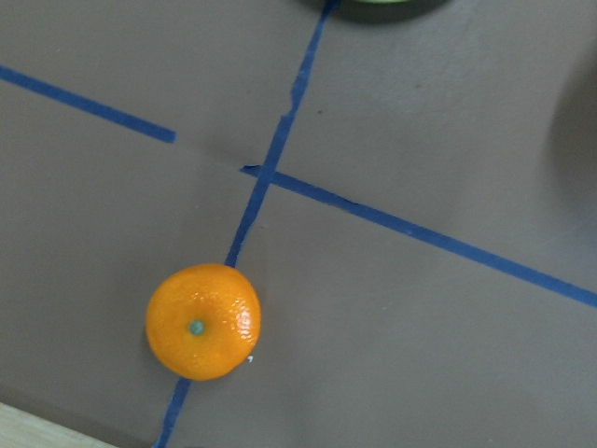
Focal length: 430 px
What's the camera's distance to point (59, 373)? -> 31.9 centimetres
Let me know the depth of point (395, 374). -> 32.0 centimetres
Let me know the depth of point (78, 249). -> 31.9 centimetres
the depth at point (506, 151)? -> 32.0 centimetres
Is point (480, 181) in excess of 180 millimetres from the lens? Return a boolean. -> true
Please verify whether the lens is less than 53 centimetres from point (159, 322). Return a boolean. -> true
